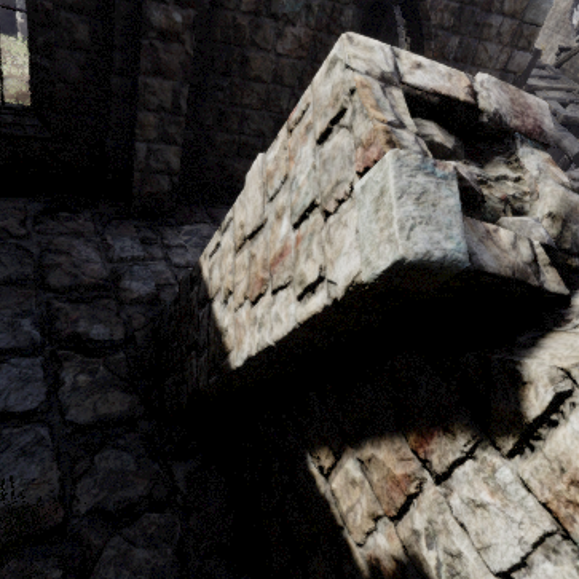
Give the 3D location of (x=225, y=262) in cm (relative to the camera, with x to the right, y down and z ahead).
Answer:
(-49, -20, 393)

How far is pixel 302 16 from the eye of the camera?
8556 millimetres

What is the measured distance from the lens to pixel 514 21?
10.3 metres

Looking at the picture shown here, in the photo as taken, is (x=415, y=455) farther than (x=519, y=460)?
Yes

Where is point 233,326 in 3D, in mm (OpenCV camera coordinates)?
(-395, 264, 3565)

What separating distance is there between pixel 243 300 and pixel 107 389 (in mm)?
3031

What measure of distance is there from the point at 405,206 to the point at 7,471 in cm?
460

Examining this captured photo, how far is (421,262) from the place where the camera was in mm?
1904

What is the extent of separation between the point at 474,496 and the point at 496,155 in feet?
5.82

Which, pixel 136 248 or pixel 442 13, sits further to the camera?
pixel 442 13

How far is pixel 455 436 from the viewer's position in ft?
7.83

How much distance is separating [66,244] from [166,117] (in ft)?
8.02

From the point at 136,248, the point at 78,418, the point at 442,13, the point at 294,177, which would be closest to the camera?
the point at 294,177

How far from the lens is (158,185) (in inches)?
332

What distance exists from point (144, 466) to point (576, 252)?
169 inches

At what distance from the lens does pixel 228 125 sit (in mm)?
9214

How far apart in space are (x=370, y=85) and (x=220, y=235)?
2.05 meters

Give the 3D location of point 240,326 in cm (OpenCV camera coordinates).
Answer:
(-34, 26, 344)

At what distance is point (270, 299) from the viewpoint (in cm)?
300

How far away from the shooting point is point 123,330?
21.2 ft

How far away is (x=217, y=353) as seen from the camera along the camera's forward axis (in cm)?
384

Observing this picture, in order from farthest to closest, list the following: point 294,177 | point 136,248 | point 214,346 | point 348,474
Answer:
point 136,248
point 214,346
point 348,474
point 294,177

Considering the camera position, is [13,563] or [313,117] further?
[13,563]
